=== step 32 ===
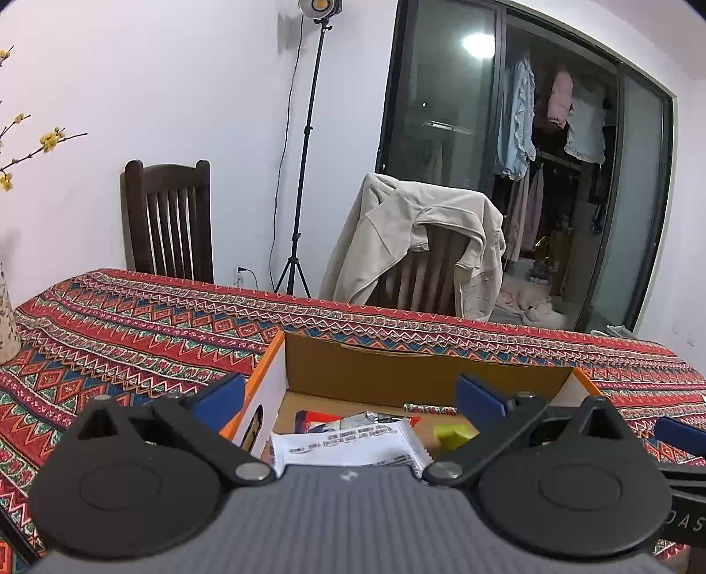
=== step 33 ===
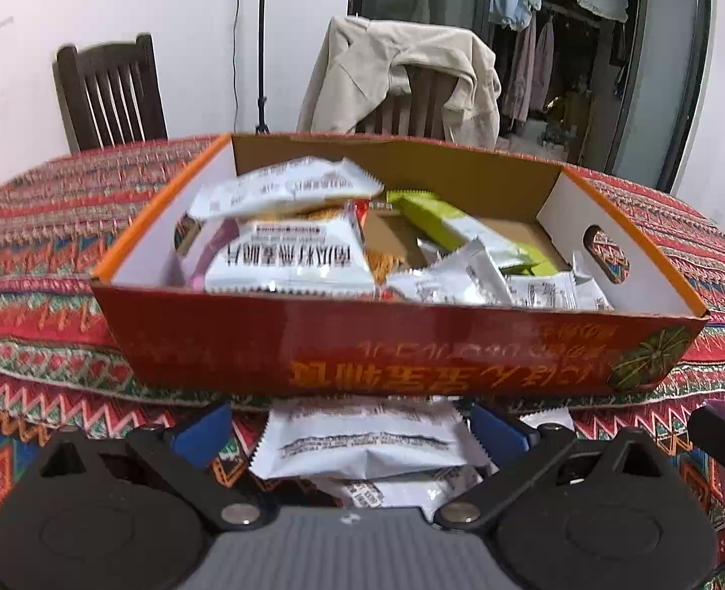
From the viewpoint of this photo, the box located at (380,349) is 6.0 inches away.
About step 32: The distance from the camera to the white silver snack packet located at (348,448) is 6.4 inches.
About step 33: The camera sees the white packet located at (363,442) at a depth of 5.2 inches.
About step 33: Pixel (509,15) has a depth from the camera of 69.7 inches.
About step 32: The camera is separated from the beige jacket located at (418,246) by 41.9 inches.
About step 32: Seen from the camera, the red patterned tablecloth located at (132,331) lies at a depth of 15.0 inches.
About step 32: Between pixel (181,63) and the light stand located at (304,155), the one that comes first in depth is pixel (181,63).
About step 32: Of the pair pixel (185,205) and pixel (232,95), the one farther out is pixel (232,95).
